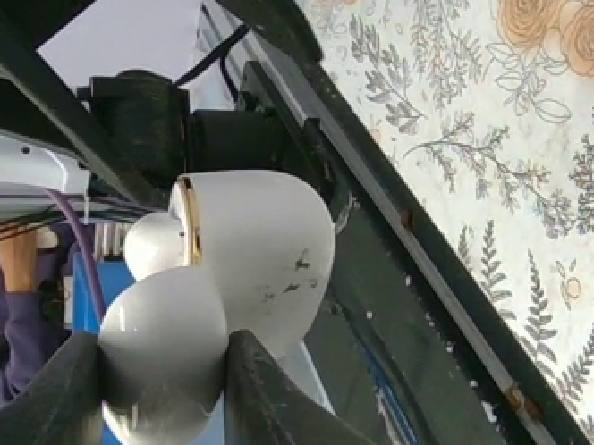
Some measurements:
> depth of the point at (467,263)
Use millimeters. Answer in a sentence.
The estimated depth of the point at (467,263) from the camera is 368 mm.
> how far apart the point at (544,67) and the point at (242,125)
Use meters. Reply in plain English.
Straight-line distance, the point at (544,67) to the point at (242,125): 0.278 m.
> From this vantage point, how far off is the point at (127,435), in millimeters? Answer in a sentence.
The point at (127,435) is at a depth of 132 mm.
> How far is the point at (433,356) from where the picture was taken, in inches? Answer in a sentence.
The depth of the point at (433,356) is 15.4 in.
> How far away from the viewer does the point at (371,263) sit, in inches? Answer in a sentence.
The estimated depth of the point at (371,263) from the camera is 17.8 in.
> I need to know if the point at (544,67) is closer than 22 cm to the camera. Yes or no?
no
